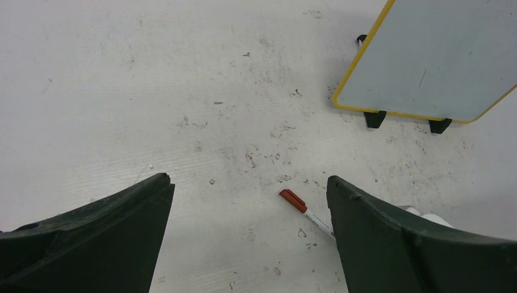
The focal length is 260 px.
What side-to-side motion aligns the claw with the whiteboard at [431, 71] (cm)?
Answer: Roughly 25.1 cm to the right.
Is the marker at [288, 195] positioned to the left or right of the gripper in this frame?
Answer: That's right.
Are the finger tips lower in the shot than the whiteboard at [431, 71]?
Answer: Yes.
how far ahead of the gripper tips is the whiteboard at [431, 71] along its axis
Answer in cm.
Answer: About 24.2 cm, forward only.
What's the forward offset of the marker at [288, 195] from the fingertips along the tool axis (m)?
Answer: 0.093 m from the fingertips.
